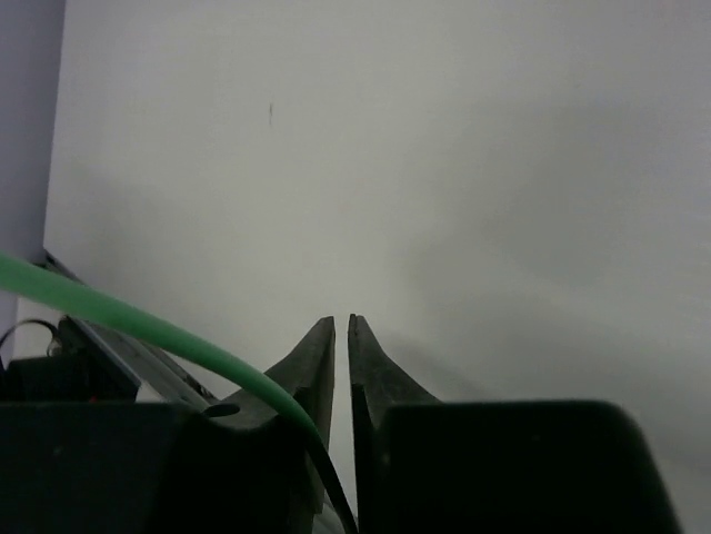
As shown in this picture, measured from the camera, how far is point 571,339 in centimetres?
15.0

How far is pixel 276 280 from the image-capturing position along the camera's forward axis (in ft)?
0.83

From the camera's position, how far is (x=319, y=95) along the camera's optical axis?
23.2 cm

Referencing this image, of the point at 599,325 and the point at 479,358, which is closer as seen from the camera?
the point at 599,325

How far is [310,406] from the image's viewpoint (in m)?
0.08

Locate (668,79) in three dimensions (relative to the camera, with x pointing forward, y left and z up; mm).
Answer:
(132, -95, 58)

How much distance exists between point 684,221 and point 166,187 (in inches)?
13.05

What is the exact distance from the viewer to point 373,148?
0.21 metres

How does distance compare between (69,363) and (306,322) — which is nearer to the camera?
(306,322)

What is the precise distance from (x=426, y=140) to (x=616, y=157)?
0.07 meters

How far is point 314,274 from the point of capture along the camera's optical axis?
233 mm

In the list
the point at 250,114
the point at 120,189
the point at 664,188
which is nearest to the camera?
the point at 664,188

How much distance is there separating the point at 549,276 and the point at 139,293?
33.6cm

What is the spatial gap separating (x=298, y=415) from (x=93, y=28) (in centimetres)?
53.3

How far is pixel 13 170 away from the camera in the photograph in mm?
562

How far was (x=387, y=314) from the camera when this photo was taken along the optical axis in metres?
0.20

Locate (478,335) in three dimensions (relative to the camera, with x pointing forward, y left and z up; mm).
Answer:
(172, -47, -26)
